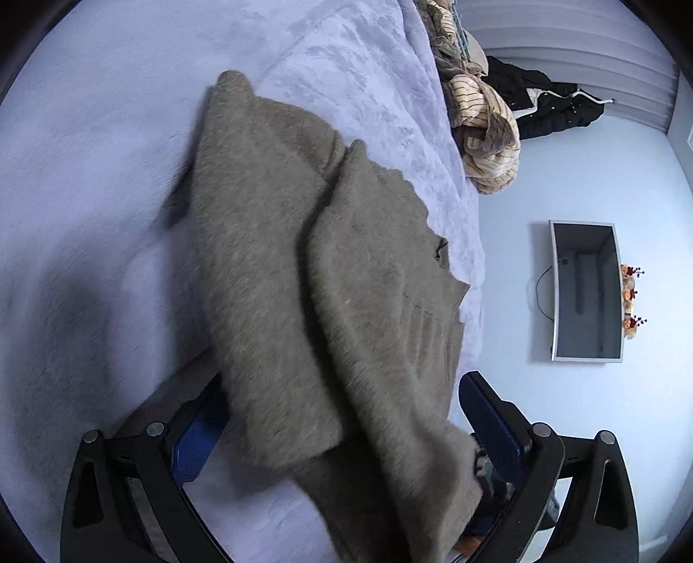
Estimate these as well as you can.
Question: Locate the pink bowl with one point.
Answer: no pink bowl visible

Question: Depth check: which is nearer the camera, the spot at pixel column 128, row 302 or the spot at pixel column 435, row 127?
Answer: spot at pixel column 128, row 302

